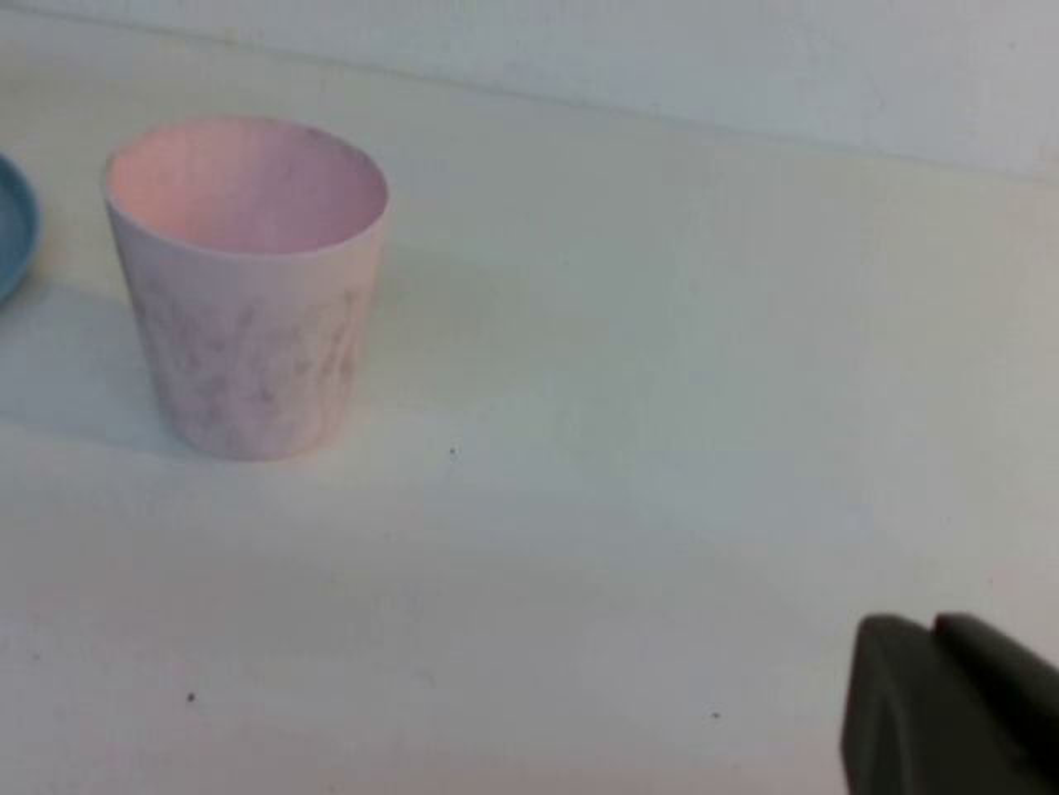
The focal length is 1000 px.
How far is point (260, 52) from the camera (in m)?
0.552
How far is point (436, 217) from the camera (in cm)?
45.6
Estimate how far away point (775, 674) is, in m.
0.298
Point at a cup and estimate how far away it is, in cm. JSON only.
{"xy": [249, 222], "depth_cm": 32.8}
